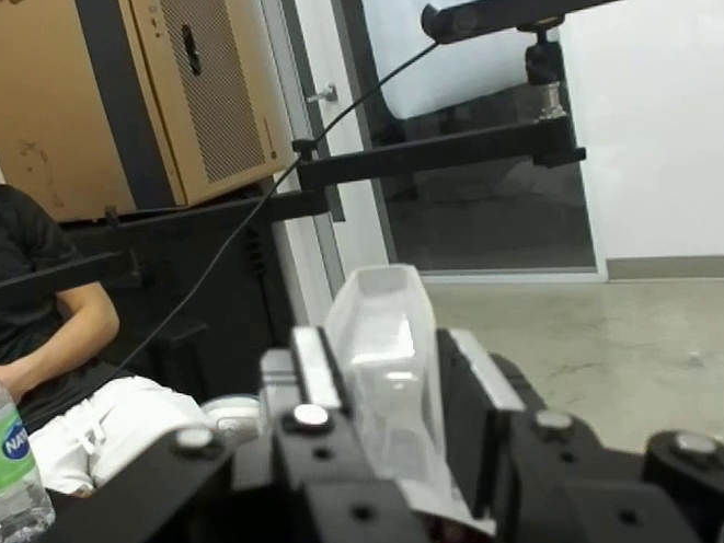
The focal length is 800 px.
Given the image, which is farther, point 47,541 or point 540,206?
point 540,206

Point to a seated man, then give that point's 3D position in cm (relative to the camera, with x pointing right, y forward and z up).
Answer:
(3, 226), at (-65.2, 139.0, 8.5)

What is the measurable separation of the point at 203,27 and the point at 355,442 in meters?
1.74

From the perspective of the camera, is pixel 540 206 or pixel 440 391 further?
pixel 540 206

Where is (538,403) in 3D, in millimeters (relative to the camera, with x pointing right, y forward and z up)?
(29, 143, -23)

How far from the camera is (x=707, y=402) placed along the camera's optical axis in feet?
7.58

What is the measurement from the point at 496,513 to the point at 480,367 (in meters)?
0.03

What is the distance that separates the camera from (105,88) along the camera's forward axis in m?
1.67

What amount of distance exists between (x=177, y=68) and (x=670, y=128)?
6.099 feet

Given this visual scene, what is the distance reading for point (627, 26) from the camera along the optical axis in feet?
9.32

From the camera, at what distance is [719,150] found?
9.353 feet

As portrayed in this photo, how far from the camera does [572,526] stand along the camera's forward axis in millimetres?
103

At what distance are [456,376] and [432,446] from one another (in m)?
0.01

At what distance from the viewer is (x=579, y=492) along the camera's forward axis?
10.9cm

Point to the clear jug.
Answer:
(386, 325)

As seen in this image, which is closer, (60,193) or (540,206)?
(60,193)

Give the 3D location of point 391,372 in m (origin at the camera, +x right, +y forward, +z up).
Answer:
(0.006, 0.164, -0.020)

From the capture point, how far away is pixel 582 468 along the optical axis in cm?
12.2

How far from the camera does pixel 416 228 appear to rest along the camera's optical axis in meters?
3.84
